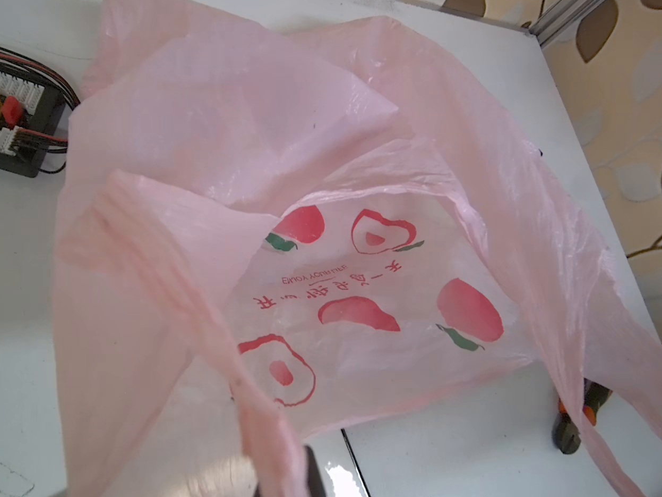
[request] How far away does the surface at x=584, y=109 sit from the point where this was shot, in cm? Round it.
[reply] Estimated at 69 cm.
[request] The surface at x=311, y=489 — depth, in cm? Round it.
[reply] Its depth is about 7 cm.
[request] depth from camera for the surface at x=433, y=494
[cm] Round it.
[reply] About 32 cm from the camera.
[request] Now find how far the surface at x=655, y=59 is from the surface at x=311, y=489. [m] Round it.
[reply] It's about 0.79 m.
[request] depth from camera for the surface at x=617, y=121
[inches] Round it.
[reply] It's about 26 in away.
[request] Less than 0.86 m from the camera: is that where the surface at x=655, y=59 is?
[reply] Yes.
